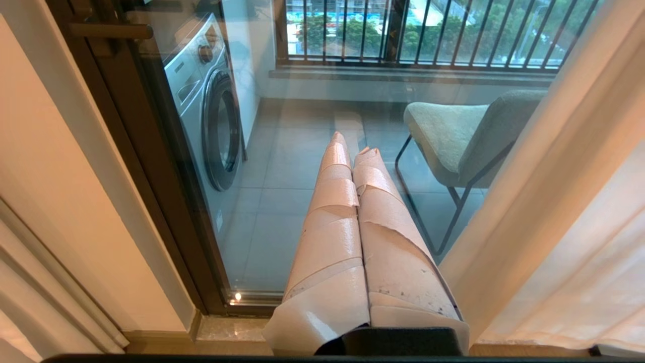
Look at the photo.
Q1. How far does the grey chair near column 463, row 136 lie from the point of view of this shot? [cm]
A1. ~67.9 centimetres

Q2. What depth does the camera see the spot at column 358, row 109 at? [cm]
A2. ~65.1 centimetres

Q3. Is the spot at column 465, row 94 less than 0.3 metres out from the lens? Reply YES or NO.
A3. NO

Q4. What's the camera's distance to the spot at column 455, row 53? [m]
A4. ~0.565 metres

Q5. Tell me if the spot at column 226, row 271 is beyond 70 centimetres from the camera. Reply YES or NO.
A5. YES

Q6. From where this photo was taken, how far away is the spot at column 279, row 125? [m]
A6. ~0.680 metres

